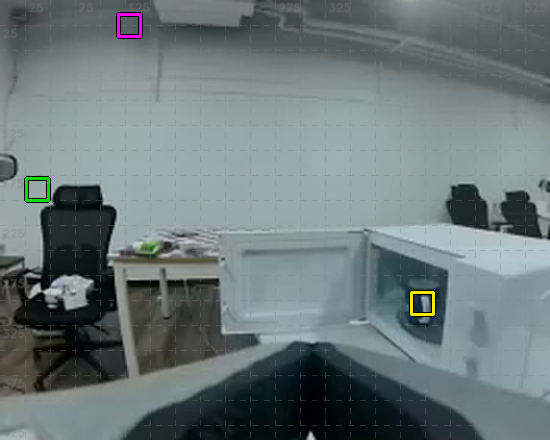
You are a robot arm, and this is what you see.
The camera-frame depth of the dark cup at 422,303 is 0.64 m.
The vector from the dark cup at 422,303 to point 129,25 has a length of 4.19 m.
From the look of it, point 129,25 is 3.22 m from the camera.
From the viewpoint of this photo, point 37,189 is 3.31 m away.
